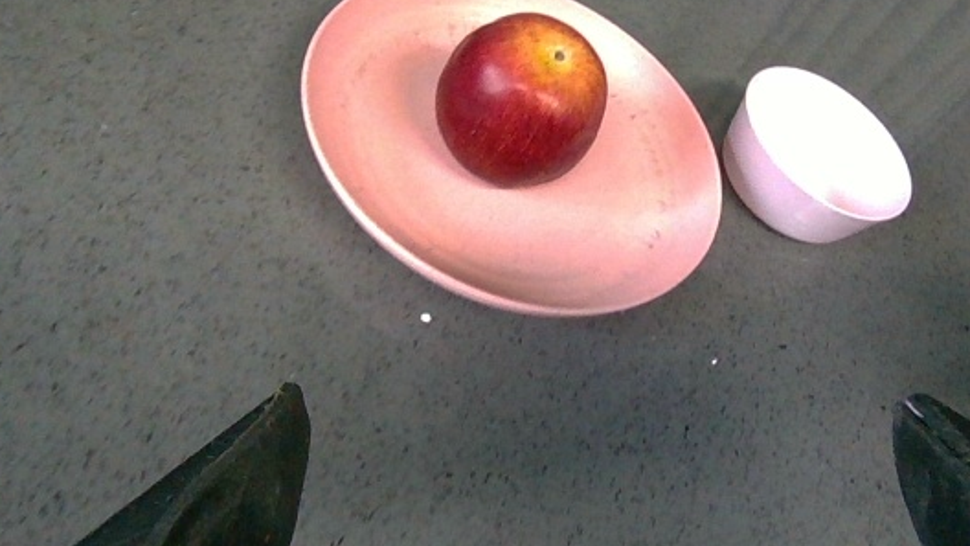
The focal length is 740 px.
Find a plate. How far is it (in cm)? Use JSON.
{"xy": [594, 241], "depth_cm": 37.0}
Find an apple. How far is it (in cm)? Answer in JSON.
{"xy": [520, 85], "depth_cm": 31.9}
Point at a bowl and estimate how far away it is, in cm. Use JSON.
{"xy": [814, 164], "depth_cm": 48.0}
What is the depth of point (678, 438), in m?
0.33
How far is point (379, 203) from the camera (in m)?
0.33
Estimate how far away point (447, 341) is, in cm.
30.9
